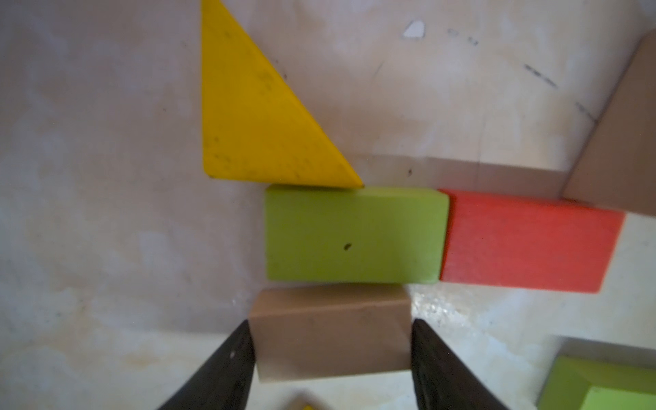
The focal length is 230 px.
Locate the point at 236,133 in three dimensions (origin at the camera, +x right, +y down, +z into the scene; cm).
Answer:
(-2.3, -1.6, 5.6)

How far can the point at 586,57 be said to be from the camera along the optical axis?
0.263 ft

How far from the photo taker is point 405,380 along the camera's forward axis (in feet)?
0.351

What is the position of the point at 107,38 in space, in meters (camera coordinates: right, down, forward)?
(-0.076, -0.052, 0.078)

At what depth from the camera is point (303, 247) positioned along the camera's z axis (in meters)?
0.077

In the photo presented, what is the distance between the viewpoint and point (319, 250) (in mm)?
78

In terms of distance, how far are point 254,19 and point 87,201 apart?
0.294 feet

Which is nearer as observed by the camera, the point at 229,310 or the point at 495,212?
the point at 495,212

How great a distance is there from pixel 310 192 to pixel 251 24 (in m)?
0.057

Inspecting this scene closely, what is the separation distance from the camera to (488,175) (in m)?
0.088

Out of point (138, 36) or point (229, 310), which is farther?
point (229, 310)

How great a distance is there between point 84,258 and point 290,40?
0.373 ft

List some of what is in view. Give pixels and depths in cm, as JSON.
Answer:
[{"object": "tan block", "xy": [331, 341], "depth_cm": 8.1}, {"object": "yellow wedge", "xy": [262, 117], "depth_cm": 5.5}, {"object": "red block", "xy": [529, 245], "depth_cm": 7.8}, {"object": "lime block", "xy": [354, 234], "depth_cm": 7.7}]

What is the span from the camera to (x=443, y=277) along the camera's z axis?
0.264 ft

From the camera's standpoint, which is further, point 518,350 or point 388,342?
point 518,350

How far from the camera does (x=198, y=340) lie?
10.2 centimetres

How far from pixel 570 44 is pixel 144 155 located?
0.156 metres

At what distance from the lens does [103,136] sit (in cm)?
8.4
